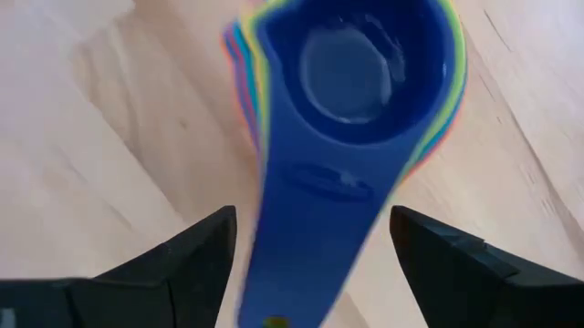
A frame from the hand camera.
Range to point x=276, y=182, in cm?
I'd estimate 9.6 cm.

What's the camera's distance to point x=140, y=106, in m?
0.154 m.

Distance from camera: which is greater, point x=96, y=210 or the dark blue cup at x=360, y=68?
I'd go with point x=96, y=210.

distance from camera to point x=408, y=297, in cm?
The depth is 17.4 cm.

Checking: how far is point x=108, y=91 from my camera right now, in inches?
Around 6.0 in.

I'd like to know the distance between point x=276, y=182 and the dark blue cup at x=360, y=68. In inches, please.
1.9 in

